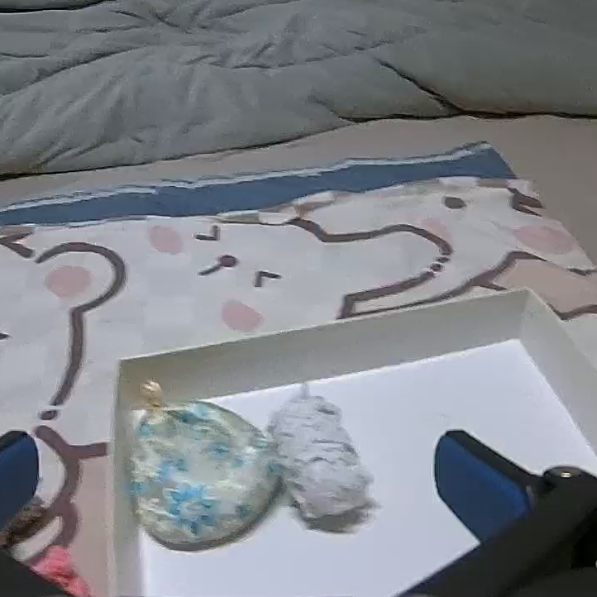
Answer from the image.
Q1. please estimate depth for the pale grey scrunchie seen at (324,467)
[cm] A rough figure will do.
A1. about 34 cm

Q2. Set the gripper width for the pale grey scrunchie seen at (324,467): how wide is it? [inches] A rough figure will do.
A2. about 2 in

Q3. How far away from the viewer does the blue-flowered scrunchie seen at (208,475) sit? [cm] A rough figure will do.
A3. about 36 cm

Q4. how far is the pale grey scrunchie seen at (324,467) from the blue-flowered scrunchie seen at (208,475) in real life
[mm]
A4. about 70 mm

